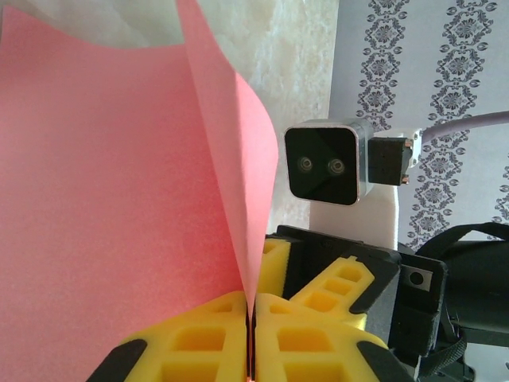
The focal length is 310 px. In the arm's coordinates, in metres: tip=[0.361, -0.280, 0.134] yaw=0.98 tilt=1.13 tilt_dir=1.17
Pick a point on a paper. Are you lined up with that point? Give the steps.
Paper: at (115, 242)
Going straight down, the gripper lands at: (48, 244)
Error right in the image ≈ 0.021 m
Error up in the image ≈ -0.004 m
Image right, in the arm's axes = (cos(yaw), sin(yaw)) = (cos(0.98), sin(0.98)) = (0.557, 0.830)
Image up, in the arm's axes = (-sin(yaw), cos(yaw)) = (-0.830, 0.557)
Move = error right · image right + error up · image up = 0.021 · (0.557, 0.830) + (-0.004) · (-0.830, 0.557) = (0.015, 0.015) m
New position = tip + move = (0.361, -0.280) + (0.015, 0.015) = (0.376, -0.265) m
Distance to move = √(0.015² + 0.015²) = 0.021 m
Lined up (within 0.02 m)? 0.021 ≥ 0.02, so no
